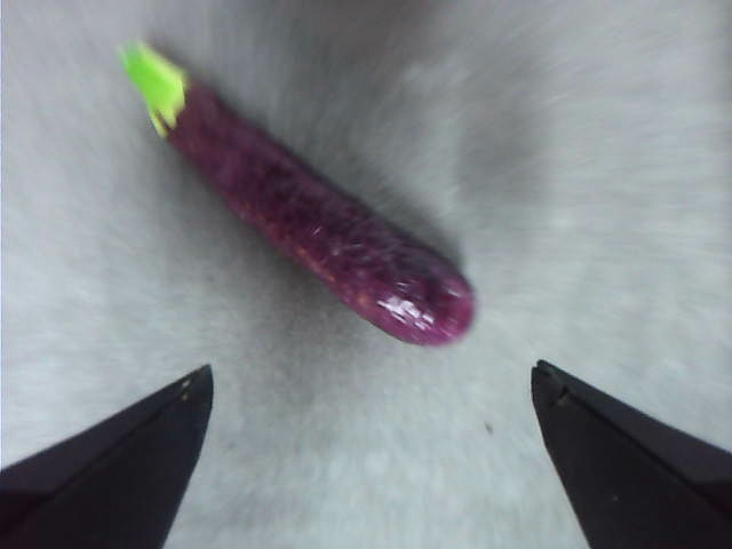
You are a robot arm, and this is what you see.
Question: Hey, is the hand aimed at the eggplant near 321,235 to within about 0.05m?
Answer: yes

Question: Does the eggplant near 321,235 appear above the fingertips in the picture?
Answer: yes

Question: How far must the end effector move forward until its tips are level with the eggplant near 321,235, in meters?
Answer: 0.092

